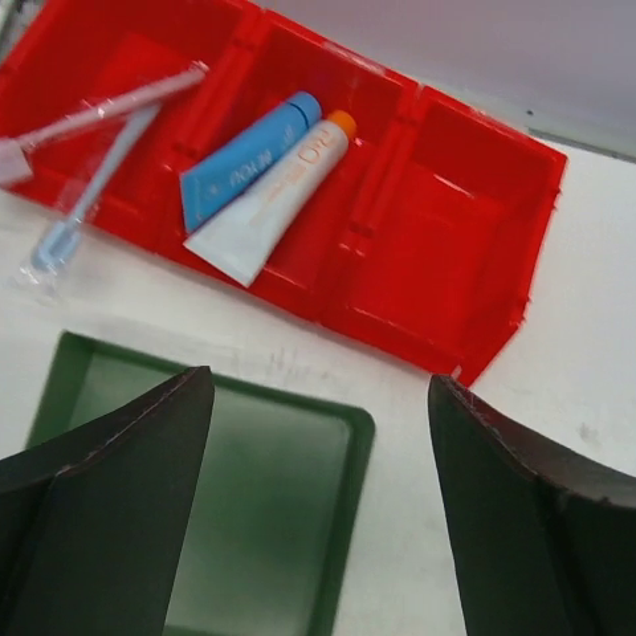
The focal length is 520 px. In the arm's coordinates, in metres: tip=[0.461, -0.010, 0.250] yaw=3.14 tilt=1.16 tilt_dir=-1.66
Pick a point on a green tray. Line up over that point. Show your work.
Green tray: pixel (260, 573)
Going straight down, the gripper lands at: (267, 431)
Offset right in the picture ≈ -0.001 m
Offset up in the picture ≈ -0.094 m
Picture right, in the arm's axes = (cos(yaw), sin(yaw)) = (cos(3.14), sin(3.14)) = (-1.000, 0.002)
Picture up, in the arm's axes = (-sin(yaw), cos(yaw)) = (-0.002, -1.000)
Move = offset right × picture right + offset up × picture up = -0.001 × (-1.000, 0.002) + (-0.094) × (-0.002, -1.000) = (0.001, 0.094) m
New position = tip + move = (0.461, -0.010) + (0.001, 0.094) = (0.462, 0.084) m
Distance to move = √(0.001² + 0.094²) = 0.094 m
Lined up already (within 0.02 m)? 0.094 ≥ 0.02, so no
